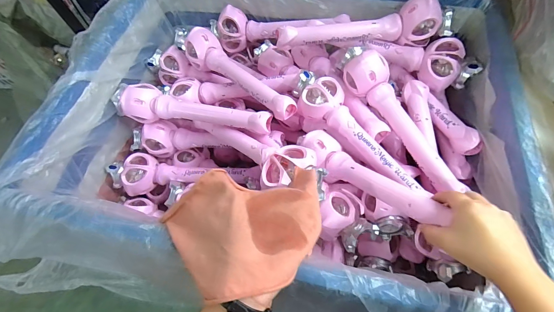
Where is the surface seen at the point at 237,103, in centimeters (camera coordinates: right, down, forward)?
(-10.1, -13.3, 69.7)

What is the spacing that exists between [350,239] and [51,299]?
1139 mm

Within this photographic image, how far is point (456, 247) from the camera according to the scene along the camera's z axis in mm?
309

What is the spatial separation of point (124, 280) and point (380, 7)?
2.677 ft

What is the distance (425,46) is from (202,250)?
1.980 feet

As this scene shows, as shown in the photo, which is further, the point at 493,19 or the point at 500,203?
the point at 493,19

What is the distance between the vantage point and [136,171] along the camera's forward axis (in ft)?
2.120

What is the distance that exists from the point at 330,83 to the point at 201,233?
1.279 feet

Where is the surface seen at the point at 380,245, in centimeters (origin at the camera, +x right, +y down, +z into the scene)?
(21.0, 18.1, 55.8)

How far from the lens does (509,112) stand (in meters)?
0.444

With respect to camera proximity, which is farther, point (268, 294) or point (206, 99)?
point (206, 99)

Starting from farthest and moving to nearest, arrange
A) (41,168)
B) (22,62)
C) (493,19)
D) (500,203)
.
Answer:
(22,62) → (493,19) → (41,168) → (500,203)

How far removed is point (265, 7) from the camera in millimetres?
683

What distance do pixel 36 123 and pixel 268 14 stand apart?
21.41 inches

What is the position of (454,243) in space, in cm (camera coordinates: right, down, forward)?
(20.1, 9.9, 31.1)

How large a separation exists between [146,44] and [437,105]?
68.6 cm

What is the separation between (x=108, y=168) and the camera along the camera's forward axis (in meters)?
0.632

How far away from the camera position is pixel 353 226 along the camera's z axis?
1.625 ft

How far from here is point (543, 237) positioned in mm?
351

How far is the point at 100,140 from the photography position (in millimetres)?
599

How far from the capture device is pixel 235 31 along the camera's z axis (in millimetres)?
712

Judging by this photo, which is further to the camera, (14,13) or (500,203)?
(14,13)

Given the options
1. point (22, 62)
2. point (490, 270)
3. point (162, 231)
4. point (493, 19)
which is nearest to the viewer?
point (490, 270)
